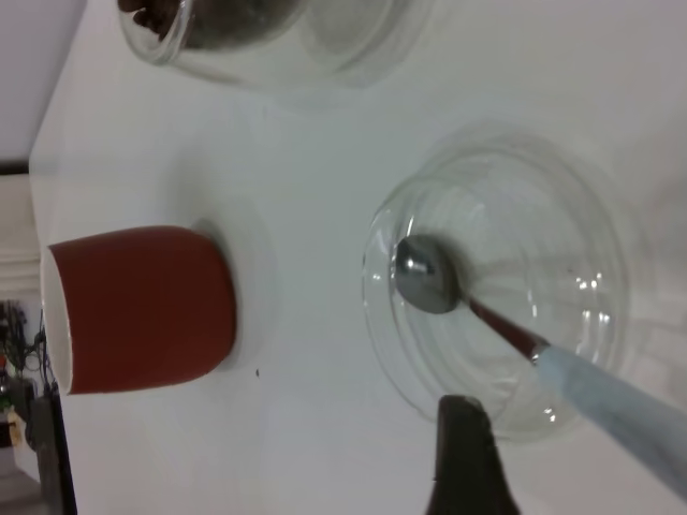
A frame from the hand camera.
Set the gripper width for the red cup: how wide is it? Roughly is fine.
4 in

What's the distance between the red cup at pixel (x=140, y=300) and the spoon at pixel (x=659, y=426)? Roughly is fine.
Estimated: 10 in.

